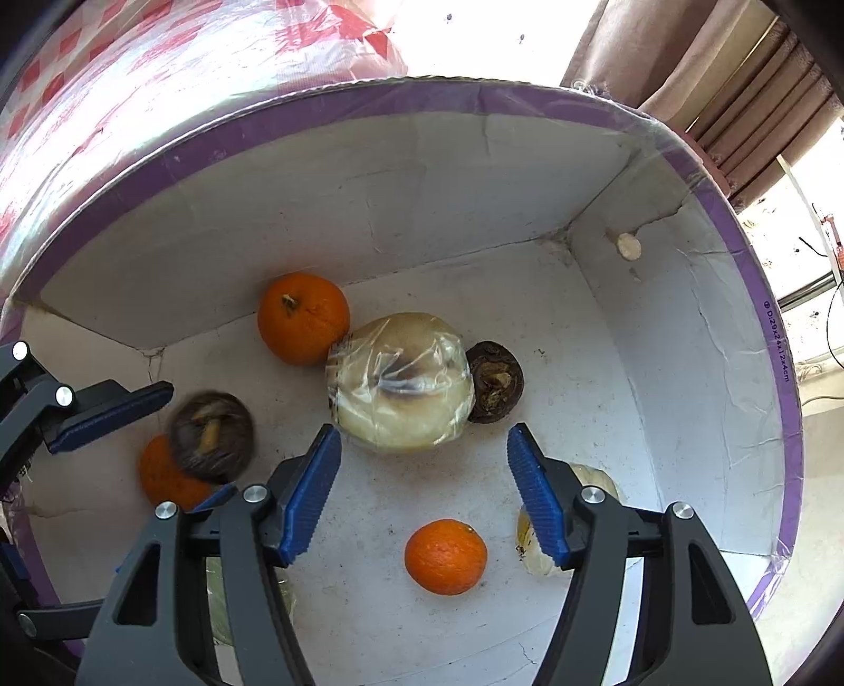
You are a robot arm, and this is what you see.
In camera coordinates, the cling-wrapped pale half fruit at column 402, row 380 has a depth of 13.1 centimetres.
In camera coordinates, the small orange has a depth of 11.4 centimetres.
In camera coordinates, the dark brown fruit at column 212, row 435 has a depth of 11.1 centimetres.
The cling-wrapped pale half fruit at column 402, row 380 measures 6.0 centimetres across.
